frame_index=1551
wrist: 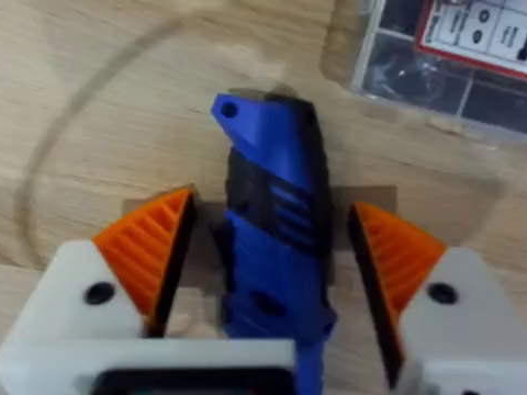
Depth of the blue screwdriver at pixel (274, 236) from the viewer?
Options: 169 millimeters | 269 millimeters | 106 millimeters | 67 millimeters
169 millimeters
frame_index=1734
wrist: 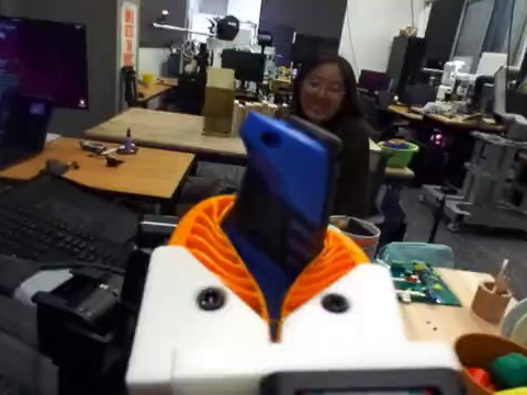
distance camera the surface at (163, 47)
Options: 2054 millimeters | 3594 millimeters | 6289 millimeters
6289 millimeters
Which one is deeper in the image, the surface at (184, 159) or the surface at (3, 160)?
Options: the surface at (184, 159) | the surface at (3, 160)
the surface at (184, 159)
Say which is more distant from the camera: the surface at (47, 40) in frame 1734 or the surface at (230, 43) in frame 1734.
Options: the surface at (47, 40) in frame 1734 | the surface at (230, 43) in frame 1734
the surface at (230, 43) in frame 1734
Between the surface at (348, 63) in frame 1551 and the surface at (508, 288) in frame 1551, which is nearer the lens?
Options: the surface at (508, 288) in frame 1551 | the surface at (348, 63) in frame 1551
the surface at (348, 63) in frame 1551
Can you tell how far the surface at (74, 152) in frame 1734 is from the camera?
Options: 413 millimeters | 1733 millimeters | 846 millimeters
1733 millimeters
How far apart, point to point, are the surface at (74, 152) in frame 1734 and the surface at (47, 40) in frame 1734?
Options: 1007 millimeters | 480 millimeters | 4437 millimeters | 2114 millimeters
480 millimeters
